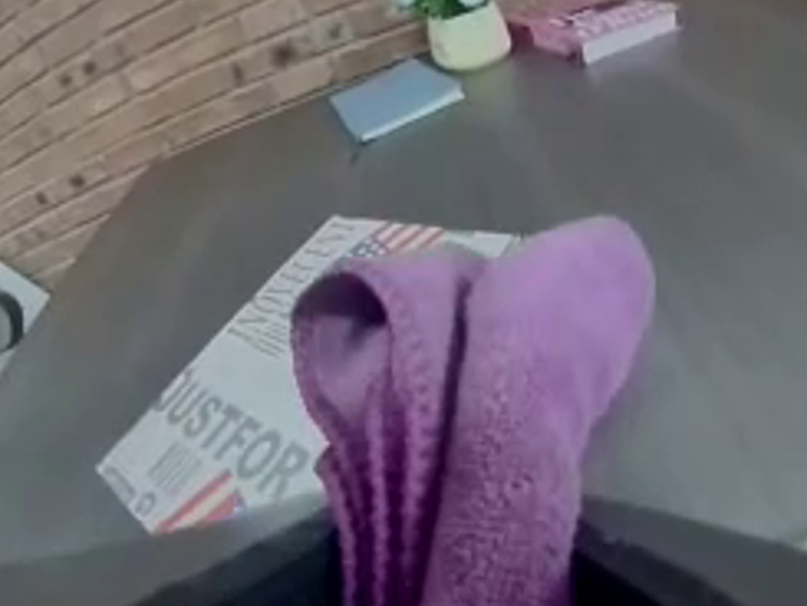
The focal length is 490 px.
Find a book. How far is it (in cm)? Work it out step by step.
Pixel: (413, 90)
Edge pixels: (343, 122), (445, 75)
Size in pixels = √((445 − 343)² + (122 − 75)²) = 112 px
Physical size ≈ 15.4 cm
Depth = focal length × physical size / size in pixels = 490 × 15.4 / 112 = 67.4 cm
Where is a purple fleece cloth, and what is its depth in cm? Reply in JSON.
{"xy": [456, 377], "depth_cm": 8.9}
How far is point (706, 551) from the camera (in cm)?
6.3
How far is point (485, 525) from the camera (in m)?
0.07
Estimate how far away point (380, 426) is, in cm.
8.5
